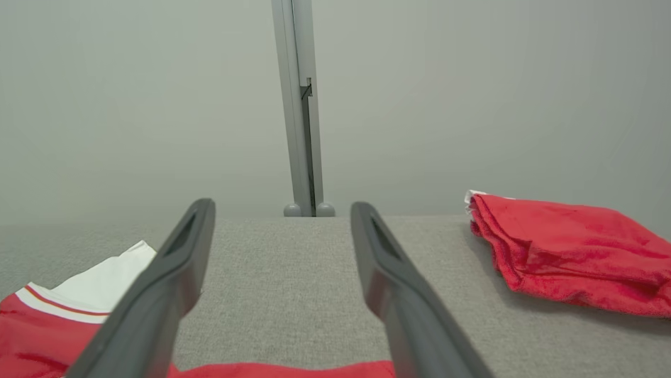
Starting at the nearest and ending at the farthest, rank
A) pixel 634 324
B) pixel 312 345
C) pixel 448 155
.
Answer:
pixel 312 345, pixel 634 324, pixel 448 155

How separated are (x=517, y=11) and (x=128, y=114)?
731 mm

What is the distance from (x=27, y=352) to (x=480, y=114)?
0.687m

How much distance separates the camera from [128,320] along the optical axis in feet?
0.197

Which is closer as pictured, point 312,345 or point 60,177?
point 312,345

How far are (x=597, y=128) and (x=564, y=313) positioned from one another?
1.652ft

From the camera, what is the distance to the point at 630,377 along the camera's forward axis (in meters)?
0.226

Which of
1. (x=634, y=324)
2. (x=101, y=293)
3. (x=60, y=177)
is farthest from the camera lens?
(x=60, y=177)

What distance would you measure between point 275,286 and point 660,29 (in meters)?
0.708

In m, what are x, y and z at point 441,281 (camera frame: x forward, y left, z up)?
(0.311, -0.090, -0.079)

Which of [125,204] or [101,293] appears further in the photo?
[125,204]

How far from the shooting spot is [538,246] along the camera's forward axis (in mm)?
275

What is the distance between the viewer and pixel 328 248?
1.190 feet

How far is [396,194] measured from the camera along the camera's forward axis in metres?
0.711

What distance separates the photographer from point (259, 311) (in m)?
0.273

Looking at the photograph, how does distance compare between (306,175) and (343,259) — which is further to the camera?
(306,175)

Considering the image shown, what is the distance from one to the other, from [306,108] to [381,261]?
613 millimetres

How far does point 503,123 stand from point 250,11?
19.20 inches

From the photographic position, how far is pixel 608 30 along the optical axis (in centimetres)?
58.7

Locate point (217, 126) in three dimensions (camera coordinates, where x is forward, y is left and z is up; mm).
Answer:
(670, 237, 128)

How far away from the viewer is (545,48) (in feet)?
1.974

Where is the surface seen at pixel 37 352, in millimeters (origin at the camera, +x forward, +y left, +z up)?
(211, 210, -116)

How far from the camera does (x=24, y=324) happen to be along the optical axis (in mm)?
237
